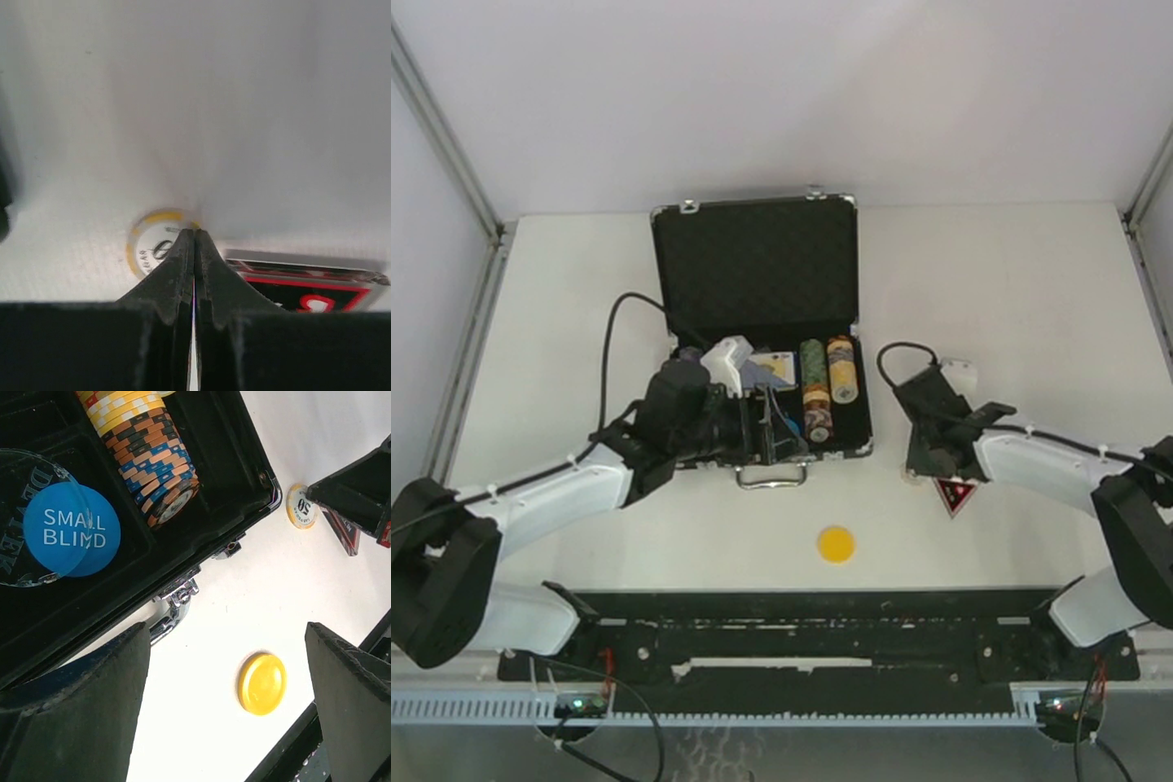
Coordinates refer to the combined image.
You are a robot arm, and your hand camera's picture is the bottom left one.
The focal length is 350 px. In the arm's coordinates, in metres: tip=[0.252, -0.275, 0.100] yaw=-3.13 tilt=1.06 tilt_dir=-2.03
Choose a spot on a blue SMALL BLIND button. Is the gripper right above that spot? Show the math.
Blue SMALL BLIND button: at (74, 531)
Going straight down, the gripper lands at: (137, 617)
Error right in the picture ≈ -0.042 m
Error up in the picture ≈ 0.048 m
Picture right, in the arm's axes = (cos(yaw), sin(yaw)) = (cos(-3.13), sin(-3.13)) = (-1.000, -0.012)
Picture up, in the arm's axes = (-sin(yaw), cos(yaw)) = (0.012, -1.000)
Move = error right * picture right + error up * picture up = -0.042 * (-1.000, -0.012) + 0.048 * (0.012, -1.000) = (0.043, -0.047) m
Goal = tip + move = (0.252, -0.275) + (0.043, -0.047) = (0.295, -0.322) m
Distance to move = sqrt(0.043^2 + (-0.047)^2) = 0.064 m
Lined up (within 0.02 m)? 0.064 >= 0.02, so no
